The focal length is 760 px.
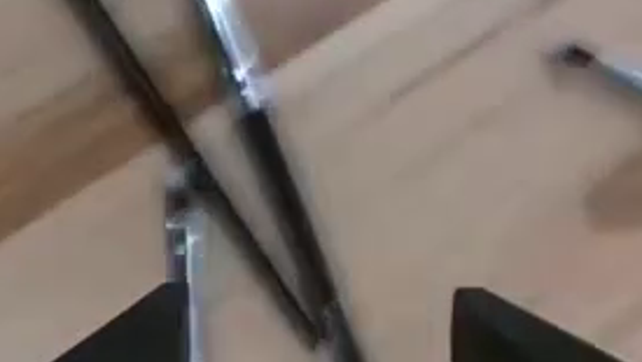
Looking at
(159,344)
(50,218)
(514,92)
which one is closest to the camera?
(159,344)

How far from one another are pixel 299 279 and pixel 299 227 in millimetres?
11

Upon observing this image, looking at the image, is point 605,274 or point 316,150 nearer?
point 316,150

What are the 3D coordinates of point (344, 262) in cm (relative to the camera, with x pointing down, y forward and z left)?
(1.6, 15.3, -0.4)

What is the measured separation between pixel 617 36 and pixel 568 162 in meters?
0.028

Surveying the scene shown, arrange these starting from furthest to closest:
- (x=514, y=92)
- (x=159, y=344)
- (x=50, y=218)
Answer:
(x=514, y=92)
(x=50, y=218)
(x=159, y=344)

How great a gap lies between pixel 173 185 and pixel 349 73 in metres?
0.039

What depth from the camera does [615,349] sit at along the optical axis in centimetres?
18.1

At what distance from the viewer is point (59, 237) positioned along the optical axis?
133 millimetres

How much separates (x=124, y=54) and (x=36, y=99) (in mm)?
17

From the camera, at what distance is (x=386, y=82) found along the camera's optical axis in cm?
14.8

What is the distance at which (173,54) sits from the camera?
13.4 cm

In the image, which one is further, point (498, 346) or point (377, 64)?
point (377, 64)

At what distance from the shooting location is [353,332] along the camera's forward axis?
15.7cm

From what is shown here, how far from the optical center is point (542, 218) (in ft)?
0.547

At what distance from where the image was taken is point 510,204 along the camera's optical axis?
0.536 feet

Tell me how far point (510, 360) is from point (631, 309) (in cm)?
10.8

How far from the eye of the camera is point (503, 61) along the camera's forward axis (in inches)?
6.14

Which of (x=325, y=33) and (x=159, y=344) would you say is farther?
(x=325, y=33)

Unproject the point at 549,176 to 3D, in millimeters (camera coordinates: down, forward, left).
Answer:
(-1, 165, -48)

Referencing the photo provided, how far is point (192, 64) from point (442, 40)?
49 millimetres

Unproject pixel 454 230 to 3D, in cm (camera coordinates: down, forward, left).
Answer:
(1.0, 16.0, -2.7)

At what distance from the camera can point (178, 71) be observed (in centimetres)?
13.5
